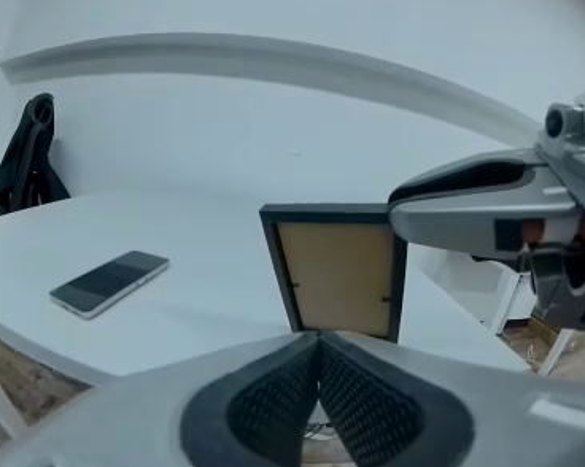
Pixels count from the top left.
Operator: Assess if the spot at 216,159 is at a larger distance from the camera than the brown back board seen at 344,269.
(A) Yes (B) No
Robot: (A)
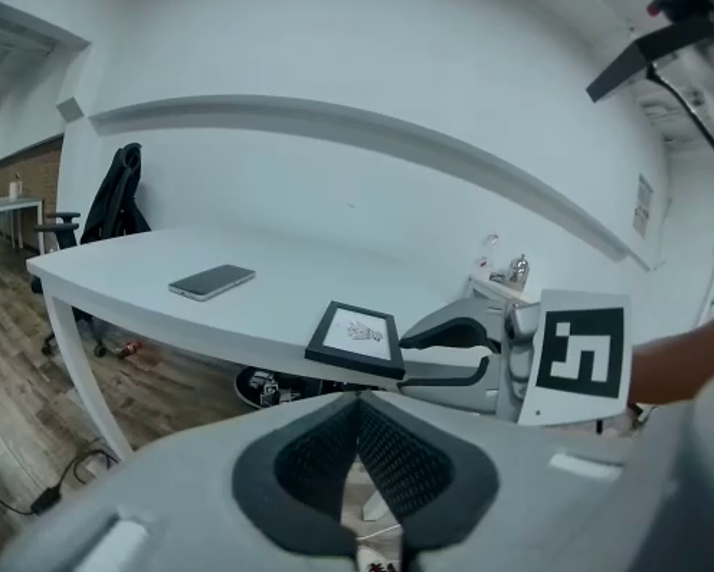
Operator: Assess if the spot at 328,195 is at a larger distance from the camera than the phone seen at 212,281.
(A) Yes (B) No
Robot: (A)
